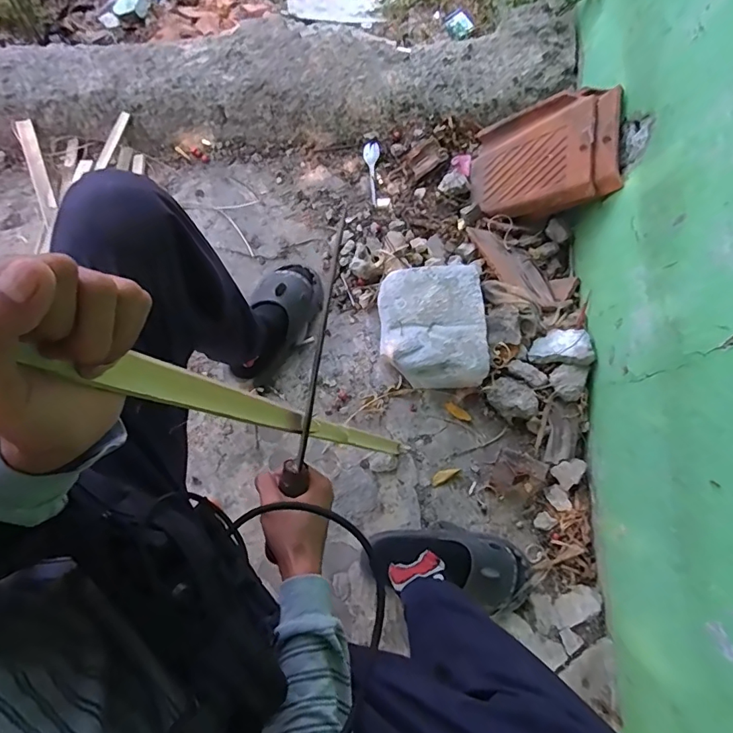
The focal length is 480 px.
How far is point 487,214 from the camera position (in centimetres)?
105.5

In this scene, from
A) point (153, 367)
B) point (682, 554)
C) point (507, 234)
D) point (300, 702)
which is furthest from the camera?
point (507, 234)

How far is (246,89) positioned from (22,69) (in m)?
0.500

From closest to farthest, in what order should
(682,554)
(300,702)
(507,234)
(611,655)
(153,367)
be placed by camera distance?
1. (153,367)
2. (300,702)
3. (682,554)
4. (611,655)
5. (507,234)

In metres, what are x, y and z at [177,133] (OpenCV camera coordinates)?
(-0.437, -0.538, 1.102)

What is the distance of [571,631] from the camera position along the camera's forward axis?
2.710ft

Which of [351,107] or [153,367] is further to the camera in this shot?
[351,107]

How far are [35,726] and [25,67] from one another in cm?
130.3

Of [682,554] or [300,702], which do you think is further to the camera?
[682,554]

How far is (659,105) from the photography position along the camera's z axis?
0.754 m

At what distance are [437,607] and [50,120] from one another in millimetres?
1268

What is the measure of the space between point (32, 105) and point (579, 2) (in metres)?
1.213

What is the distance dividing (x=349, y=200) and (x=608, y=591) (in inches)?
36.87

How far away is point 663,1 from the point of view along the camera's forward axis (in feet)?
2.420

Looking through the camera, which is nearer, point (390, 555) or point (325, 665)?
point (325, 665)

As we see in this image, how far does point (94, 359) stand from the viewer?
225mm

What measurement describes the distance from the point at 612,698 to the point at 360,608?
1.411ft

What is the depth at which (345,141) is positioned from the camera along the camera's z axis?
3.676ft

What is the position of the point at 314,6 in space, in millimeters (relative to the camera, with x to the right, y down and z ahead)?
(-196, -1355, 1793)

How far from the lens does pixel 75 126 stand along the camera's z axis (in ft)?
3.540

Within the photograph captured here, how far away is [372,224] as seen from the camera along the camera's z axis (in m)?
1.048

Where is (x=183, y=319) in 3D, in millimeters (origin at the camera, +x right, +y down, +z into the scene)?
(-213, -54, 553)

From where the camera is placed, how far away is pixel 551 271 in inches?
40.15
